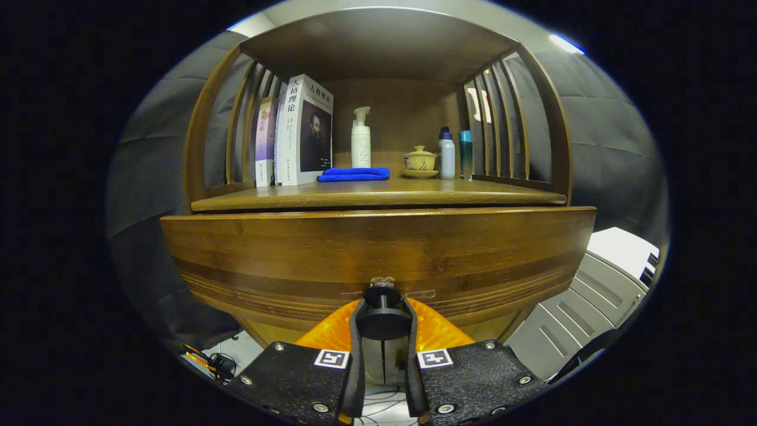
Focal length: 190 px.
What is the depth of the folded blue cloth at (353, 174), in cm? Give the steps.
Physical size ~ 13.7 cm
Edge pixels: (320, 175), (389, 173)
Apparent size = sqrt((389 - 320)**2 + (175 - 173)**2) = 69 px
Distance from the camera = focal length * physical size / apparent size = 190 * 13.7 / 69 = 37.7 cm
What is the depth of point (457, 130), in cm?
48.5
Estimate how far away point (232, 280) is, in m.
0.157
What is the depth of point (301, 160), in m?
0.316
